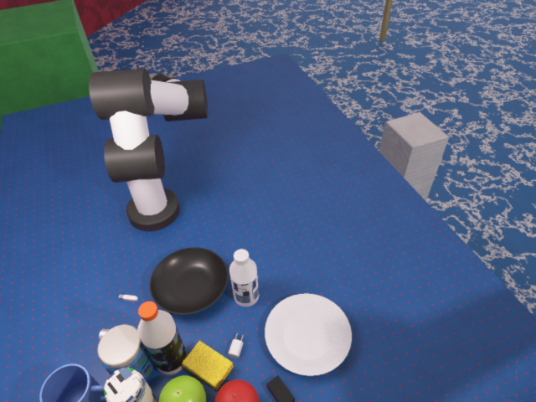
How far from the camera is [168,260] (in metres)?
0.96

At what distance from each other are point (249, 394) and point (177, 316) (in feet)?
0.86

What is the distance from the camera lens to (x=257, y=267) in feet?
3.19

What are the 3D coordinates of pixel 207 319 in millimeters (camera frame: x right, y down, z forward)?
(-132, 258, 882)

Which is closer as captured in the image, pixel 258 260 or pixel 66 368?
pixel 66 368

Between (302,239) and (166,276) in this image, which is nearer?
(166,276)

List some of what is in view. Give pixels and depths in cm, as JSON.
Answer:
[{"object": "jar", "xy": [124, 351], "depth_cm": 73.2}, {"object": "charger", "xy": [235, 347], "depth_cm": 81.8}]

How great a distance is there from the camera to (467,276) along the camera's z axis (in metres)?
0.94

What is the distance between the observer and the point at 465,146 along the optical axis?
2419mm

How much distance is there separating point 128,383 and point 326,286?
0.46 m

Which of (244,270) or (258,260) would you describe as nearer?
(244,270)

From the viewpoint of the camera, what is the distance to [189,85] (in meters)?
1.07

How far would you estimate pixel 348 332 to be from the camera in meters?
0.83

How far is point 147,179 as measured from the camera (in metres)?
0.97

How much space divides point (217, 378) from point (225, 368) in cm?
2.3

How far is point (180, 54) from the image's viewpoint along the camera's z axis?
3.35 metres

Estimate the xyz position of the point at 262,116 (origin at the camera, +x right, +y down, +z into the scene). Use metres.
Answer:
(-0.019, -0.293, 1.407)

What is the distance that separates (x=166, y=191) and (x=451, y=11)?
12.365 ft
